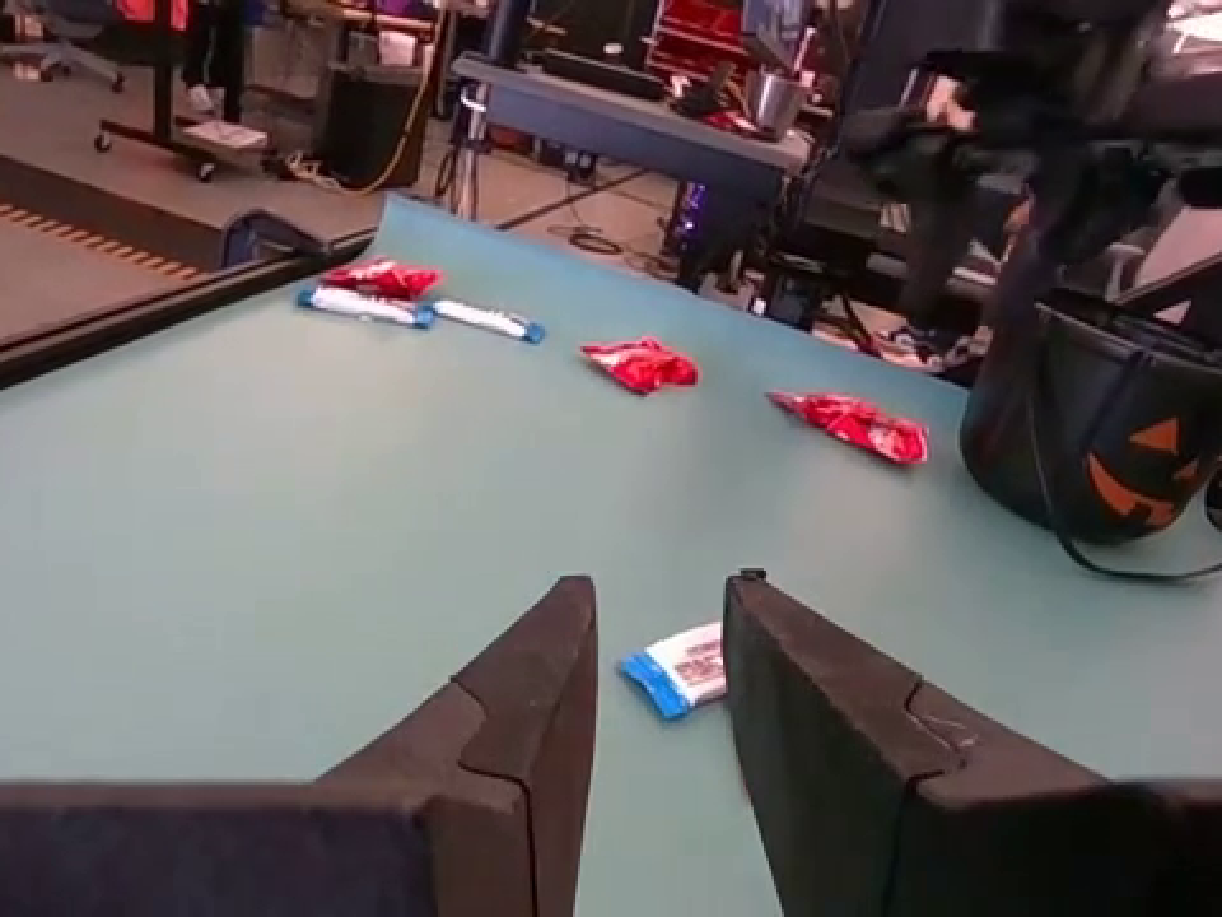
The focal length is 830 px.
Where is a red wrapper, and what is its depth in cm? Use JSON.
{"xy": [843, 416], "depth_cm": 61.1}
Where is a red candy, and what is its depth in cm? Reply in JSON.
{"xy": [380, 278], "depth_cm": 63.8}
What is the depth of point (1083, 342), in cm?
48.9
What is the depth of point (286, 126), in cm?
444.4
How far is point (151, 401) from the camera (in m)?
0.423
